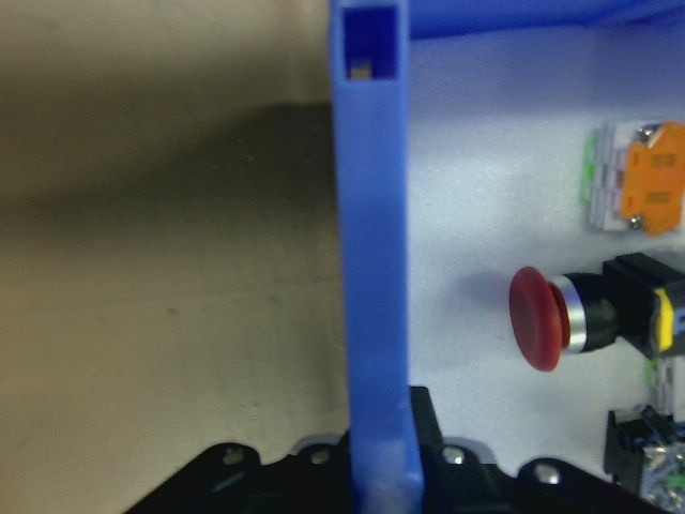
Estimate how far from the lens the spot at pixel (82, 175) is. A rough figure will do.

257 mm.

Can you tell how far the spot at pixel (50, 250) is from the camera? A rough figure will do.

267 mm.

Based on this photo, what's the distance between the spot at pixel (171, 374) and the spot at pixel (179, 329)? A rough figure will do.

30 mm.

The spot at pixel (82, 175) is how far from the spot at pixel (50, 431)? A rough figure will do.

159 mm.

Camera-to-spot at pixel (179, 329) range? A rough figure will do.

286 mm.

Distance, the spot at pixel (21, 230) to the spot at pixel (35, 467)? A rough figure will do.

152 mm.

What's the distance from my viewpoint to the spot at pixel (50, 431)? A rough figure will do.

299 mm.

